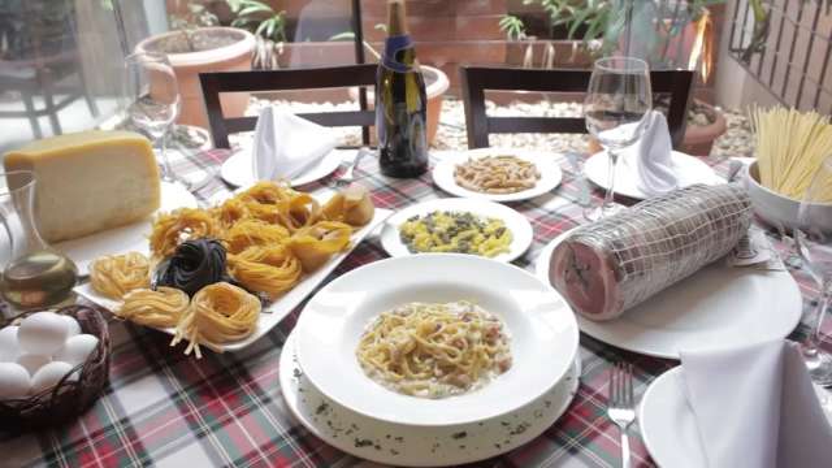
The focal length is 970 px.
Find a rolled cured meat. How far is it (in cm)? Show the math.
Pixel: (648, 247)
Endpoints: (557, 289), (749, 200)
Span in pixels = sqrt((749 - 557)^2 + (289 - 200)^2) = 212 px
Actual span ≈ 23.9 cm
Distance = focal length * actual span / span in pixels = 970 * 23.9 / 212 = 109.4 cm
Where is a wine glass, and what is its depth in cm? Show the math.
Pixel: (616, 113)
Endpoints: (603, 216), (624, 57)
Span in pixels = sqrt((624 - 603)^2 + (216 - 57)^2) = 160 px
Actual span ≈ 21.1 cm
Distance = focal length * actual span / span in pixels = 970 * 21.1 / 160 = 127.9 cm
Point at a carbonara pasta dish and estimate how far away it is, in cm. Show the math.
Pixel: (434, 349)
Endpoints: (356, 352), (508, 346)
Span in pixels = sqrt((508 - 356)^2 + (352 - 346)^2) = 152 px
Actual span ≈ 16.0 cm
Distance = focal length * actual span / span in pixels = 970 * 16.0 / 152 = 102.1 cm
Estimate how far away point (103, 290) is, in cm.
112.7
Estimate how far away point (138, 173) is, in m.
1.333
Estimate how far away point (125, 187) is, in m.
1.326
